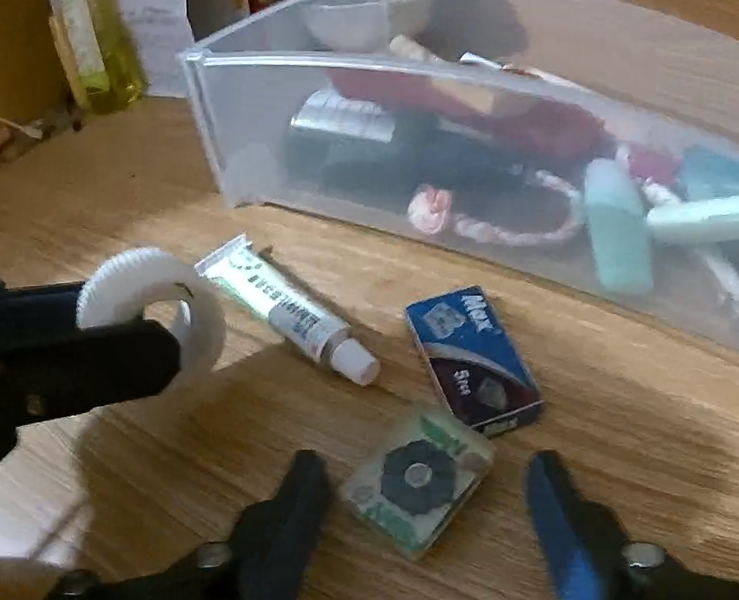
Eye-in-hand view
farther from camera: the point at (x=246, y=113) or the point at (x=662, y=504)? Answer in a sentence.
Of the pair the point at (x=246, y=113) and the point at (x=662, y=504), the one farther out is the point at (x=246, y=113).
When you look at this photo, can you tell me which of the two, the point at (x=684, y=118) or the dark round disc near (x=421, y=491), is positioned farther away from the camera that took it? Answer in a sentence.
Seen from the camera, of the point at (x=684, y=118) and the dark round disc near (x=421, y=491) the further one is the point at (x=684, y=118).
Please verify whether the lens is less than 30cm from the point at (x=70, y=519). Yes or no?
yes
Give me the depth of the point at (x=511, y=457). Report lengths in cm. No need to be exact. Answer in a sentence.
The point at (x=511, y=457) is at a depth of 12cm.
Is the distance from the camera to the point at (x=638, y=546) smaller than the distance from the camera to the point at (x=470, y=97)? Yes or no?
yes
